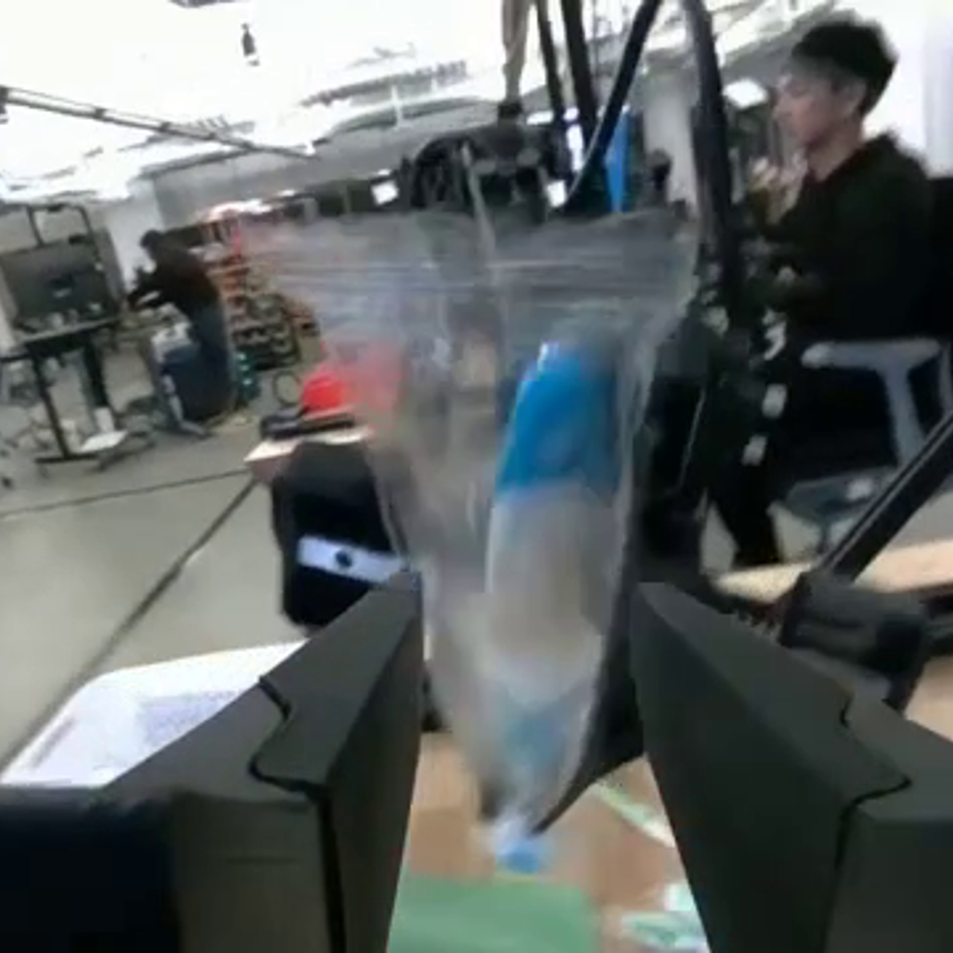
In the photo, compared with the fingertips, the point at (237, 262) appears higher.
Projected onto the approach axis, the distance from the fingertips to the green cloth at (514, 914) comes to 27.0 centimetres.
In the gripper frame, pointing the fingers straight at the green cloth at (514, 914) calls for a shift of 2.1 centimetres to the right and 33.3 centimetres down.
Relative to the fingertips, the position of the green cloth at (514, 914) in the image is lower.
